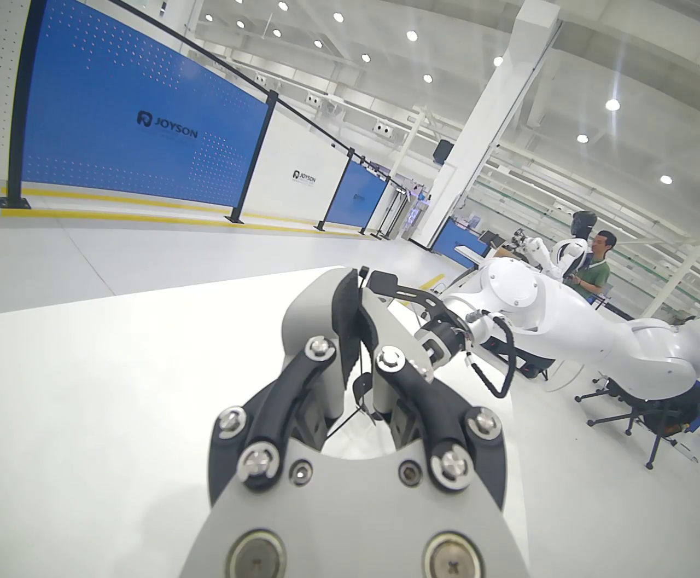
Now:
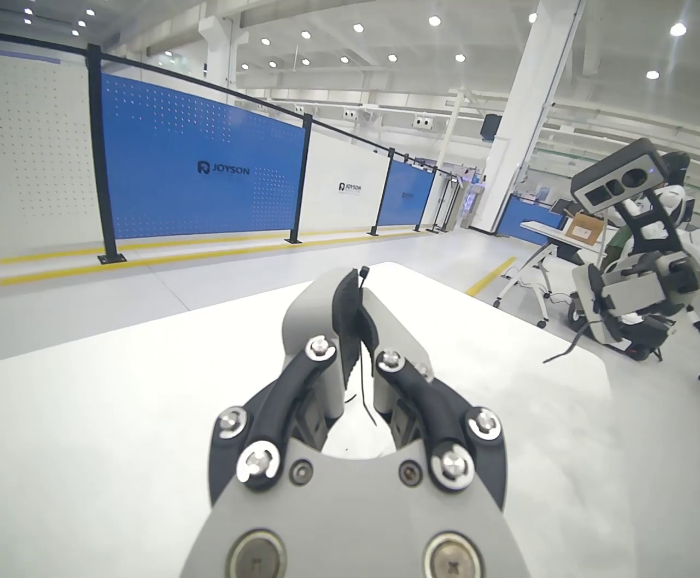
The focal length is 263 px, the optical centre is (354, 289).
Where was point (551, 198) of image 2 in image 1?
[480, 227]
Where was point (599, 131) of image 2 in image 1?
[529, 178]
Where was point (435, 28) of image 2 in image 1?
[411, 43]
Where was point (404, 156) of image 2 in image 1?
[361, 158]
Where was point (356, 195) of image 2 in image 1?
[309, 186]
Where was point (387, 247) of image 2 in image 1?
[332, 244]
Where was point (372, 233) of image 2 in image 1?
[318, 227]
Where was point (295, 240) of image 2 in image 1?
[237, 219]
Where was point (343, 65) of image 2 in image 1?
[316, 49]
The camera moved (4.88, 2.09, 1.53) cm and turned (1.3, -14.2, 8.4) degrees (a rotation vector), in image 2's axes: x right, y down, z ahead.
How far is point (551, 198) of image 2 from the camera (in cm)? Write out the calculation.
Match in image 1: (480, 227)
Lens distortion: small
Corrected for the turn = (480, 227) rotated by (-1.3, 14.2, -8.4) degrees = (559, 198)
Disparity in x = 559 − 551 = 8 px, too small to triangulate
Estimated depth ≈ 462.8 cm
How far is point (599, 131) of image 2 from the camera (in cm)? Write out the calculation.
Match in image 1: (529, 178)
Lens distortion: too large to triangulate
Estimated depth ≈ 413.0 cm
